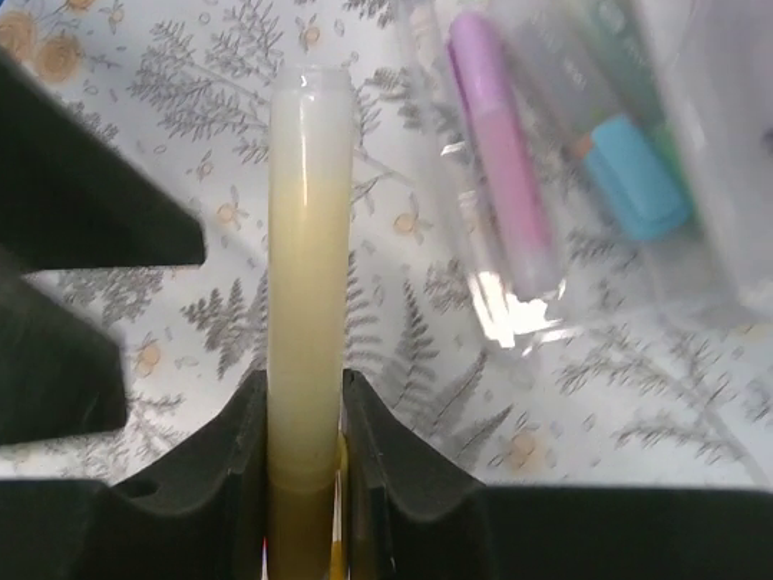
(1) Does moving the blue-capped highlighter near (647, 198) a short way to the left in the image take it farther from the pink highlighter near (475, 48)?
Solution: no
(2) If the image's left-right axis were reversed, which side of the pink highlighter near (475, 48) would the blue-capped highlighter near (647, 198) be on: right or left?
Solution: left
